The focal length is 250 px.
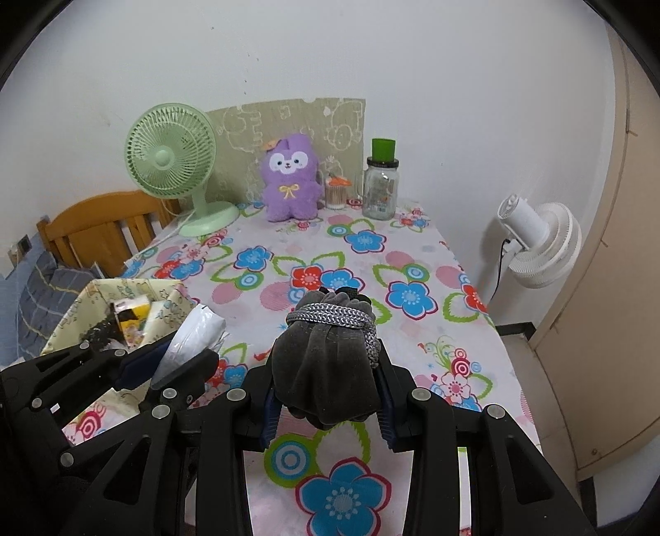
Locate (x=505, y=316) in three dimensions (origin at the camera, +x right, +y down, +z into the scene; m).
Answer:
(0.892, 0.173, 1.045)

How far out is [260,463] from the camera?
0.198 meters

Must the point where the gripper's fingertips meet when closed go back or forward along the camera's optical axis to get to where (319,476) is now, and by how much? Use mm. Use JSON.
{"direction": "forward", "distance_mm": 61}

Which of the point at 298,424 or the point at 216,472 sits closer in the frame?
the point at 216,472

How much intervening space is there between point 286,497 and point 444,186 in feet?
2.583

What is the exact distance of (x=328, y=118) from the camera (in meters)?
0.552

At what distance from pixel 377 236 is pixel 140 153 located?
1.780 feet

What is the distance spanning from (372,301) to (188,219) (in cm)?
51.2

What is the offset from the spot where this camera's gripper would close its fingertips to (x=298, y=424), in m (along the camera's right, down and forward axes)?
(-0.032, 0.110, 0.105)

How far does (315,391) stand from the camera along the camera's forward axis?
3.26 inches

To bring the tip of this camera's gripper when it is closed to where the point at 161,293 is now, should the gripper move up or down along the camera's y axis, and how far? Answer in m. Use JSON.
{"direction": "up", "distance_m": 0.022}

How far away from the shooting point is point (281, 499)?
16.9 centimetres

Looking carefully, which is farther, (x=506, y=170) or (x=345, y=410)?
(x=506, y=170)

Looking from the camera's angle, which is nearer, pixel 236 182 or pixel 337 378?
pixel 337 378

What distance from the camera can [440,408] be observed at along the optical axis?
68 millimetres

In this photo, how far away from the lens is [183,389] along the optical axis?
105mm

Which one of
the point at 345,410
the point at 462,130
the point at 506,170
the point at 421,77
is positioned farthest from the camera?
the point at 506,170

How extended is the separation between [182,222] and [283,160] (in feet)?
0.956

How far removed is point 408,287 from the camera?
39.6 cm

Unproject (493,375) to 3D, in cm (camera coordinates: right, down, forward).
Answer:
(21.2, 11.9, 26.1)

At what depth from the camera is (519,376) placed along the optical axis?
0.963 meters

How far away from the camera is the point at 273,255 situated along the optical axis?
1.549 ft

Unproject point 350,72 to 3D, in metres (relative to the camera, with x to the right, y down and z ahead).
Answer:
(0.056, -0.520, 0.468)

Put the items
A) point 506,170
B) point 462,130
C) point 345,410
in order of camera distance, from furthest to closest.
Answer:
1. point 506,170
2. point 462,130
3. point 345,410

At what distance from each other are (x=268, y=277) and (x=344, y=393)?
0.357 meters

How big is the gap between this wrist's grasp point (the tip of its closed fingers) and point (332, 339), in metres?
0.039

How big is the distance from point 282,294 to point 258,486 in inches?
10.77
